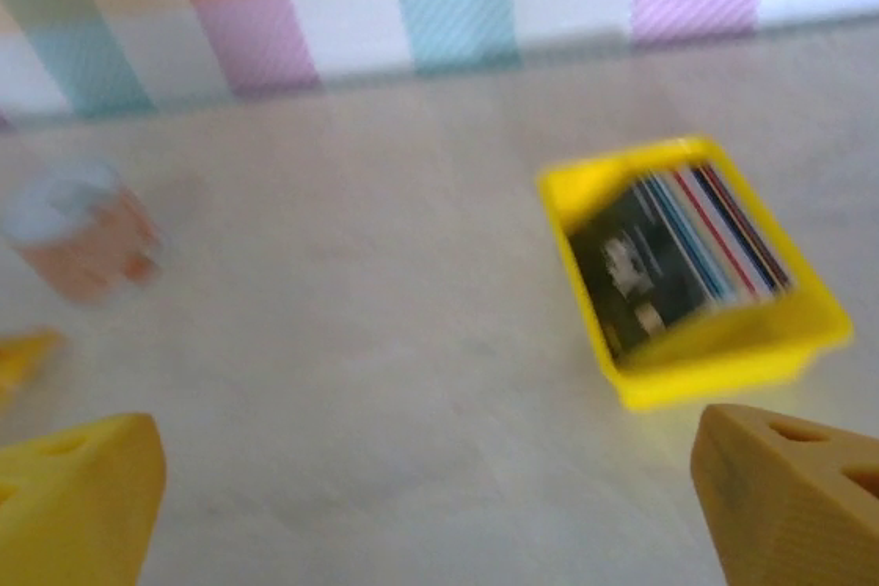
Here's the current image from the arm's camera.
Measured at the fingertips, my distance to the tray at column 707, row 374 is 19.8 centimeters.
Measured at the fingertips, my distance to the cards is 21.8 centimeters.
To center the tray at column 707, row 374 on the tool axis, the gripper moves 11.6 centimeters right and 9.7 centimeters down.
